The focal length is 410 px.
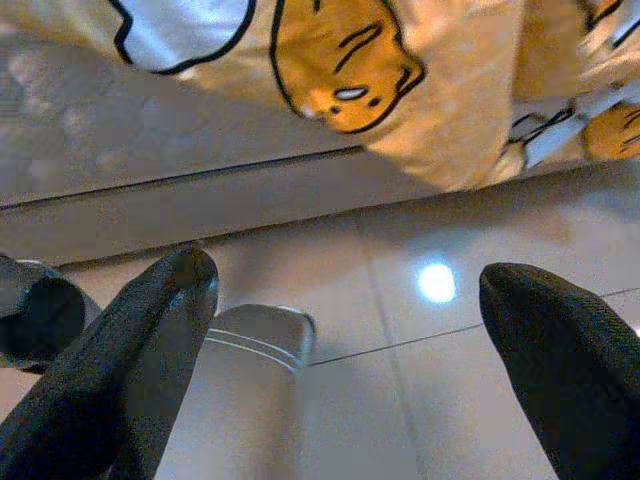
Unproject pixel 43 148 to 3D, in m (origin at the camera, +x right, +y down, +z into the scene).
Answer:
(-0.273, -0.088, 0.405)

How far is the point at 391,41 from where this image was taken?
0.33 m

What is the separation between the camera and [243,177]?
54.5 cm

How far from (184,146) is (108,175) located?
0.345ft

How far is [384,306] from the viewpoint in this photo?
2.412 ft

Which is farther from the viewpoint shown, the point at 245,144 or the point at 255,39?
the point at 245,144

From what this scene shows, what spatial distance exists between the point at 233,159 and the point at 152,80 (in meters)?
0.16

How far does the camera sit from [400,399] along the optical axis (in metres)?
0.68

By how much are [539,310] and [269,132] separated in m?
0.41

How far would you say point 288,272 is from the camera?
2.443 feet

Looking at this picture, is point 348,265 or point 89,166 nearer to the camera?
point 89,166

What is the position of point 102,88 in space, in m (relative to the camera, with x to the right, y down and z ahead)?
(-0.183, -0.126, 0.346)

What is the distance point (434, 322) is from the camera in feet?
2.39

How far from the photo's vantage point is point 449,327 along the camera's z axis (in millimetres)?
726

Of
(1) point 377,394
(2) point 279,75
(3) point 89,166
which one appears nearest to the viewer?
(2) point 279,75

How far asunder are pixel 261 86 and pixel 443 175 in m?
0.23

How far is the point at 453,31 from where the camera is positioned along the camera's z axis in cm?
31.0
